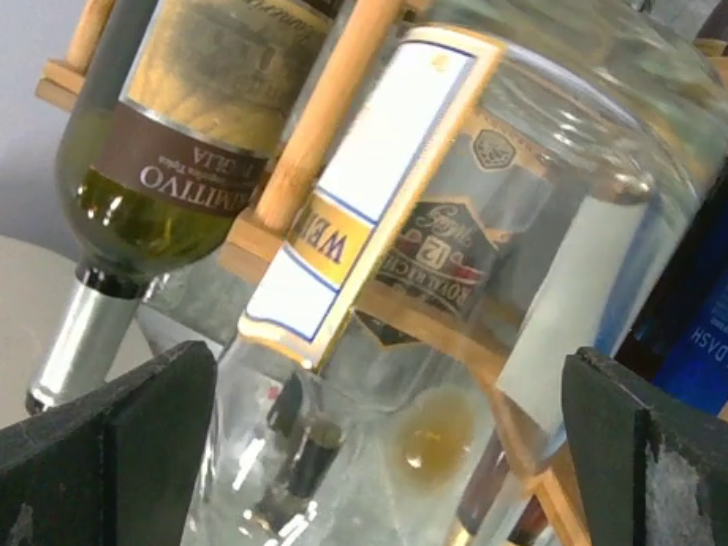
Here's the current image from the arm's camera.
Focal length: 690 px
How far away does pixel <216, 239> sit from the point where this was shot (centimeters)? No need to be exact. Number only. 28
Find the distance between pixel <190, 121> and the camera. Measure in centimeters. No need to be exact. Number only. 24
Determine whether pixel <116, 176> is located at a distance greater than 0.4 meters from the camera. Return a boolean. false
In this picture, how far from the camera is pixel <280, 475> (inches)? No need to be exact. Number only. 6
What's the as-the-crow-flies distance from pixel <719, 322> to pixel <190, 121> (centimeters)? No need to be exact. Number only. 19
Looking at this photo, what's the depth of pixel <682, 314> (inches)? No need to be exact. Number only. 10
